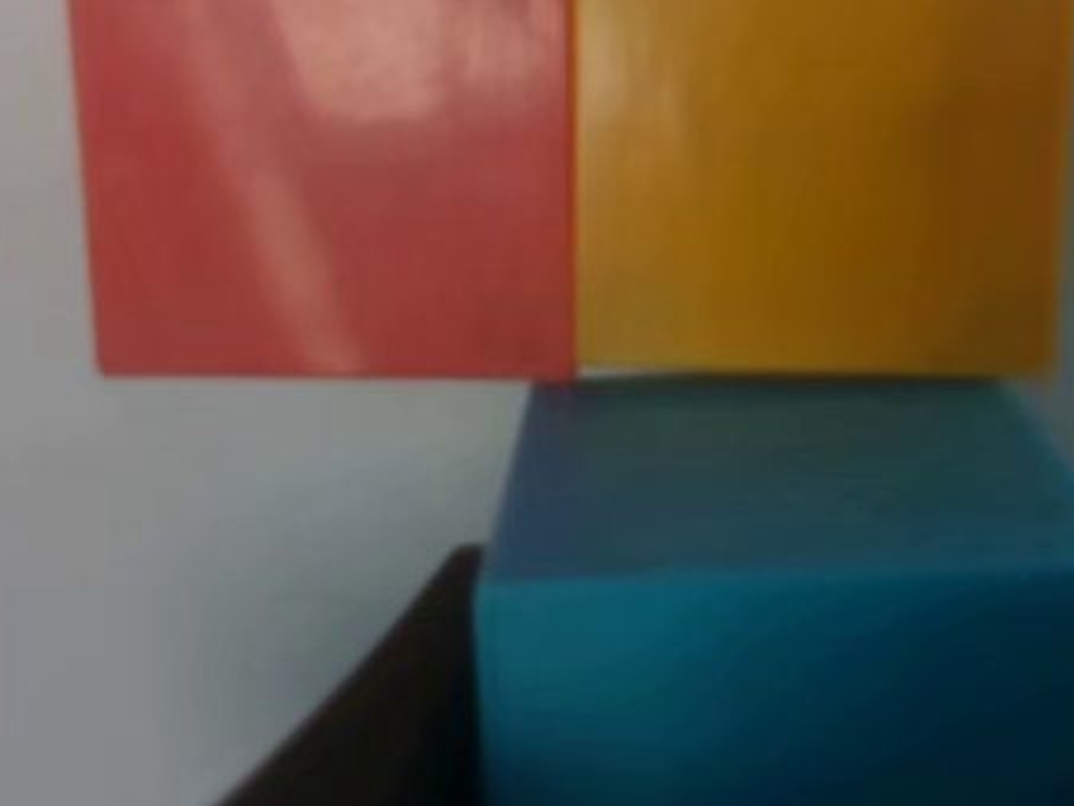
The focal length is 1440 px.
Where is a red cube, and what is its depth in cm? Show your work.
Pixel: (328, 126)
Edge pixels: (81, 130), (570, 130)
Span in pixels = 570 - 81 = 489 px
Actual span ≈ 4.1 cm
Distance from the camera = focal length × actual span / span in pixels = 1440 × 4.1 / 489 = 12.1 cm
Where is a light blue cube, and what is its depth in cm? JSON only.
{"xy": [807, 591], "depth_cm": 10.1}
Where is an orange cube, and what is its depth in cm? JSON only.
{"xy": [826, 122], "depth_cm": 12.1}
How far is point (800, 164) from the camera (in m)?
0.12
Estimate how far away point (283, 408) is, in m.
0.16
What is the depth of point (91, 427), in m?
0.16
